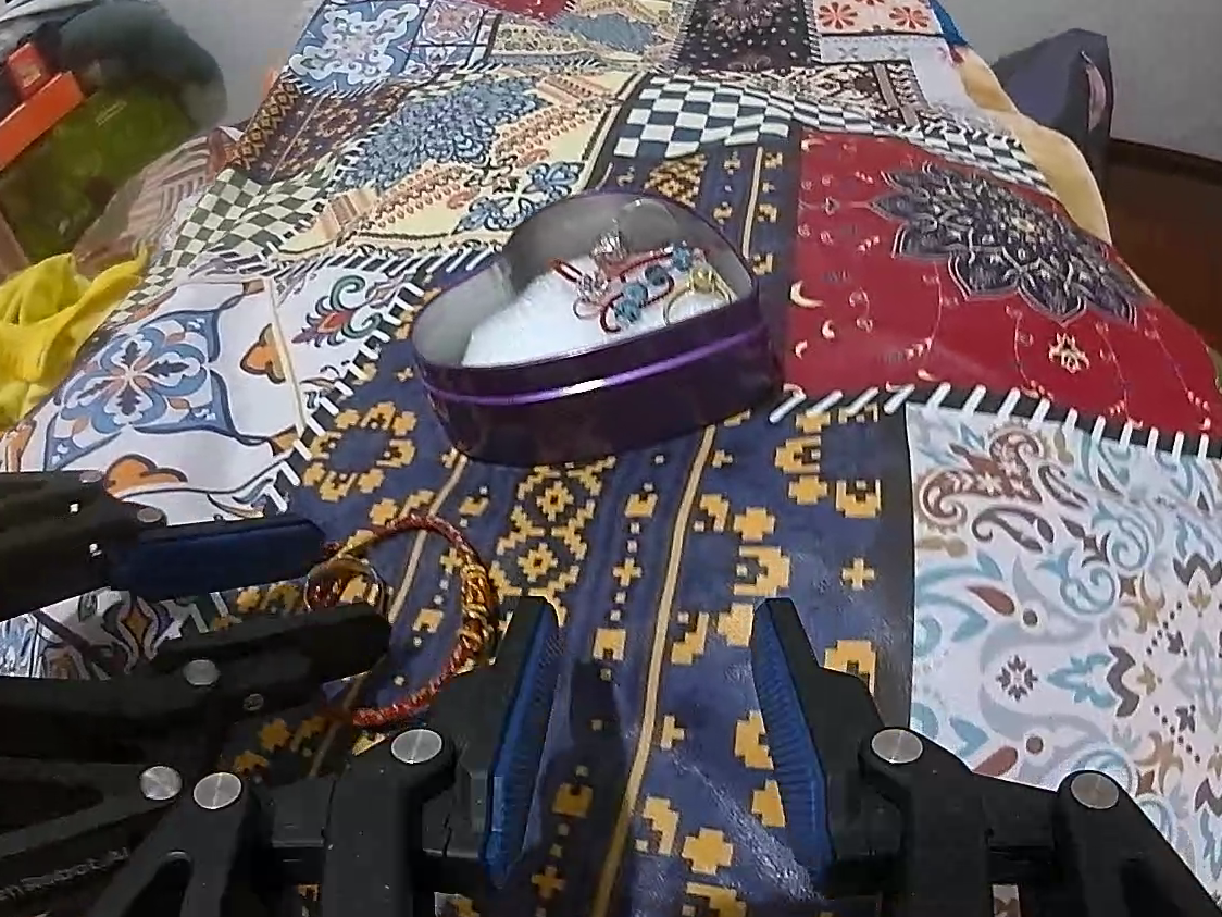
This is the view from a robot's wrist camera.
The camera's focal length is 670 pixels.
- required jaw opening for the purple heart-shaped box: 0.093 meters
- the patchwork bedspread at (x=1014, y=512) compared to the purple heart-shaped box, nearer: the patchwork bedspread
